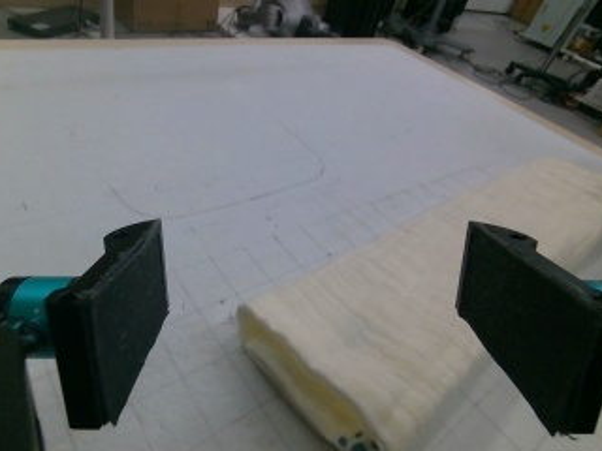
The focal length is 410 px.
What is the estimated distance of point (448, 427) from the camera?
16.5 centimetres

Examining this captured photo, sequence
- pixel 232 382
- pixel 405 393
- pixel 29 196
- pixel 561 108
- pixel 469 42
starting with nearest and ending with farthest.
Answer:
pixel 405 393 → pixel 232 382 → pixel 29 196 → pixel 561 108 → pixel 469 42

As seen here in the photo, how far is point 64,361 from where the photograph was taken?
61 mm

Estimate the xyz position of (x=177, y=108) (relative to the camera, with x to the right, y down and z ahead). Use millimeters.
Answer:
(-94, -89, 303)

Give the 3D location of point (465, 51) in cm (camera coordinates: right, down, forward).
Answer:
(129.2, -137.5, 330.3)

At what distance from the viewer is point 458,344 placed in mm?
157

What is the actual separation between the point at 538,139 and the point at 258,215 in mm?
362

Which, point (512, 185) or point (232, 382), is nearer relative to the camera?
point (232, 382)

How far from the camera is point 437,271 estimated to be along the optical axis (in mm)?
193

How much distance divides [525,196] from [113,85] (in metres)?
0.30

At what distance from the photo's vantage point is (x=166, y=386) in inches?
5.76

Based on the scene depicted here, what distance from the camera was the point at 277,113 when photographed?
0.34 metres

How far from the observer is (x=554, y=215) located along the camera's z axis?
26.1 cm

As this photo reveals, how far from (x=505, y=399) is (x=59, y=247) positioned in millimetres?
210

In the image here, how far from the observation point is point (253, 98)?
0.35 metres

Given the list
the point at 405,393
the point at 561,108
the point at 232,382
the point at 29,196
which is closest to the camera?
the point at 405,393

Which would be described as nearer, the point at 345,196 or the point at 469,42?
the point at 345,196

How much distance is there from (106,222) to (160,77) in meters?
0.18

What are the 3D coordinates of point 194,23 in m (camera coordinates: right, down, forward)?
(-0.618, -1.173, 2.320)

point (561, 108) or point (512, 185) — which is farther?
point (561, 108)

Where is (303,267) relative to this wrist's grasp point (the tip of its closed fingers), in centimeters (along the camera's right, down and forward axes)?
(-0.1, 1.4, 9.7)

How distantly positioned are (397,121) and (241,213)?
0.732 ft

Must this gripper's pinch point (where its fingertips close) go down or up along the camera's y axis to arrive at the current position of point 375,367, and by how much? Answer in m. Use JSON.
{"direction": "down", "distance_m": 0.040}

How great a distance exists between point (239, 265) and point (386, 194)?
13.0 centimetres

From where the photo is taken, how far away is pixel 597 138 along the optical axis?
2.79 metres

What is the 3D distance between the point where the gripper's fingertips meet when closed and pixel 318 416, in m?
0.06

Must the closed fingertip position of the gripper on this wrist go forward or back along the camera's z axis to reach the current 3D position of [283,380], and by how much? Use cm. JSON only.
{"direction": "forward", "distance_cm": 3.1}
